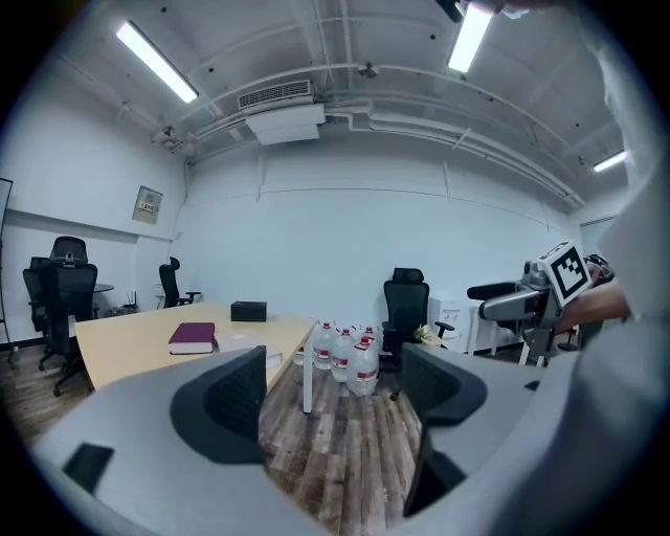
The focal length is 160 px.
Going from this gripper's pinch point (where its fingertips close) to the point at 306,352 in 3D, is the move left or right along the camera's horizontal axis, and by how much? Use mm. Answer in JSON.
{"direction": "left", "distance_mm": 197}

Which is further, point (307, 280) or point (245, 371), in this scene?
point (307, 280)

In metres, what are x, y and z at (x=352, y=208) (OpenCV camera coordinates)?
(0.199, -0.728, 1.810)

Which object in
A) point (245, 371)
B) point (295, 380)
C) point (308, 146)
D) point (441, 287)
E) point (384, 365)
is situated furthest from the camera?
point (308, 146)

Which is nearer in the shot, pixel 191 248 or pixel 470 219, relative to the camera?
pixel 470 219

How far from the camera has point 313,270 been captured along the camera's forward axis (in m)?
1.829

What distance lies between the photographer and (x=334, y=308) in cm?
179.2

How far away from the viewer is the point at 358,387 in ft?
3.760

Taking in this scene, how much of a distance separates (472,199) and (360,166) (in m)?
1.602

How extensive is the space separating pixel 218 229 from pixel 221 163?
123.8 centimetres

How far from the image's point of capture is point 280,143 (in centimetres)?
195.3

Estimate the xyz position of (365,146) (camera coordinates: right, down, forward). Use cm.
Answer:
(41.5, -170.1, 182.3)

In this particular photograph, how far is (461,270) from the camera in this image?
1.652 meters

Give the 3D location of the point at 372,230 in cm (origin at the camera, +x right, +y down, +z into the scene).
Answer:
(42.4, -45.2, 177.7)

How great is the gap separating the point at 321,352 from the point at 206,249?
2.214 m

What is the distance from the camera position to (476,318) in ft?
5.014

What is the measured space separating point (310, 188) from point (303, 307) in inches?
58.38

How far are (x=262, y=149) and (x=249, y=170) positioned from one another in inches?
14.99

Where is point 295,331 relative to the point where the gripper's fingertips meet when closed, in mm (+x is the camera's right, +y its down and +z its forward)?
(-208, 257, 641)

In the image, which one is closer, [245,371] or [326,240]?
[245,371]

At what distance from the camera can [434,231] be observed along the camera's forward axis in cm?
170.2

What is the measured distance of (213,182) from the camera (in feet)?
6.721

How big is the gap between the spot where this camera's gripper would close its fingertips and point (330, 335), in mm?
1568

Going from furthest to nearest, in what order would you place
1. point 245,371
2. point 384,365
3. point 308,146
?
point 308,146
point 384,365
point 245,371

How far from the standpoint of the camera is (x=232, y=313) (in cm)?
77.4

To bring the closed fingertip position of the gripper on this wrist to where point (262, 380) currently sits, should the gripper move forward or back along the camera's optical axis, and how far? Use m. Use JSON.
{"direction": "back", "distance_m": 0.037}

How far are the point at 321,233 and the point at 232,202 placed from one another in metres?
1.473
